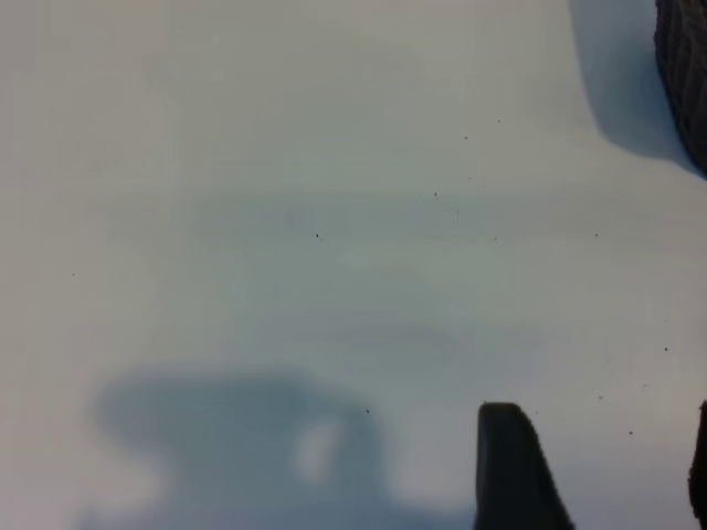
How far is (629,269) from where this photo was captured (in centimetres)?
35.5

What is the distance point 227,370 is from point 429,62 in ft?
0.907

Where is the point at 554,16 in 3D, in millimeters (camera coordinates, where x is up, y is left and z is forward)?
(191, -158, 469)

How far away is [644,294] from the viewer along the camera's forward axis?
347 mm

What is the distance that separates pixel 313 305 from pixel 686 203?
0.253 m

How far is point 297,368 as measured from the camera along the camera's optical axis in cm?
32.8

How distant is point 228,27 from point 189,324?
254mm

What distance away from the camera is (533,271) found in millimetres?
355

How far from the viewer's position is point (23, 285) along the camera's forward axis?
356 mm

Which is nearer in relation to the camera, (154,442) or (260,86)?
(154,442)

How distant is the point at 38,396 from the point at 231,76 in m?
0.256

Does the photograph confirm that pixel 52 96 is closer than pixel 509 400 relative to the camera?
No

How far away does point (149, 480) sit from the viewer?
11.81 inches

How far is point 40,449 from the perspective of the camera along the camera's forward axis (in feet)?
1.012

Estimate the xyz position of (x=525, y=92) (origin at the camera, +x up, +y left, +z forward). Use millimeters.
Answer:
(118, -123, 427)

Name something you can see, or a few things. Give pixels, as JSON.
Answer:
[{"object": "basket", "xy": [687, 77]}]

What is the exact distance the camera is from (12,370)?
0.330 m

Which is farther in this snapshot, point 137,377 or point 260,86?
point 260,86
